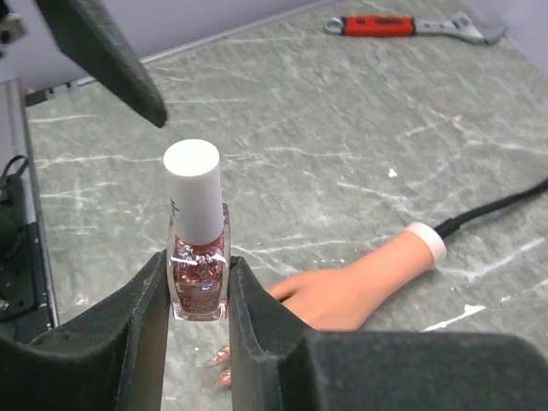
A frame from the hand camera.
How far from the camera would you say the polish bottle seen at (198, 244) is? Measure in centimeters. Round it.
13
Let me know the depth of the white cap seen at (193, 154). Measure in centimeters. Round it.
11
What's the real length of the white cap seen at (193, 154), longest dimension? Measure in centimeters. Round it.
3
